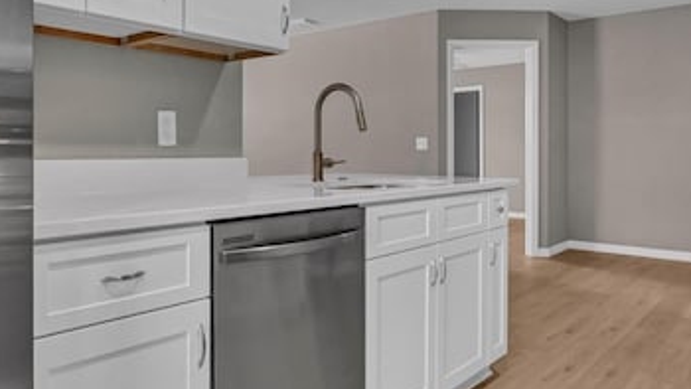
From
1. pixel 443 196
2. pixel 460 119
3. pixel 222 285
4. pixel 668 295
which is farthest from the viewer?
pixel 460 119

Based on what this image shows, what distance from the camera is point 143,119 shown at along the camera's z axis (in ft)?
6.23

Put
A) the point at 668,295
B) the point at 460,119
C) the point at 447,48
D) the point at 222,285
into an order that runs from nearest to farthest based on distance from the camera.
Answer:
the point at 222,285 < the point at 668,295 < the point at 447,48 < the point at 460,119

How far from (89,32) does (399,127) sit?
14.2 feet

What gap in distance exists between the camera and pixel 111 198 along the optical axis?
1.58 m

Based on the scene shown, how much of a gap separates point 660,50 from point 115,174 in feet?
17.9

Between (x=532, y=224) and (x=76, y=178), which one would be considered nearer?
(x=76, y=178)

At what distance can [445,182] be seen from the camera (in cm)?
245

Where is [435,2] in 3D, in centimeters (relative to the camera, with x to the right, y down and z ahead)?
(79, -173, 526)

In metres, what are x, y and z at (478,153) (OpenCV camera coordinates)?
(1.86, -0.62, 8.61)

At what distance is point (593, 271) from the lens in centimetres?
512

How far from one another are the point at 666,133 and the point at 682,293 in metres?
1.86

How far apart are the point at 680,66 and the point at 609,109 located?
2.22ft

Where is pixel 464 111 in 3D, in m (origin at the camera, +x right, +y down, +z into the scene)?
(1.69, -1.23, 8.68)

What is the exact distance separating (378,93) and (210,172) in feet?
13.2

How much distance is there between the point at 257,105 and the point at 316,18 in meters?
1.57

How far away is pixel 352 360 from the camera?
5.73ft

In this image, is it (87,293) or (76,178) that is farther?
(76,178)

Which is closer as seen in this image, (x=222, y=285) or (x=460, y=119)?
(x=222, y=285)

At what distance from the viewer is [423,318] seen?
207cm

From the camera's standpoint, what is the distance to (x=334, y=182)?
8.32 ft

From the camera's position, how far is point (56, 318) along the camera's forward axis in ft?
3.34

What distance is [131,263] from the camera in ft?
3.76
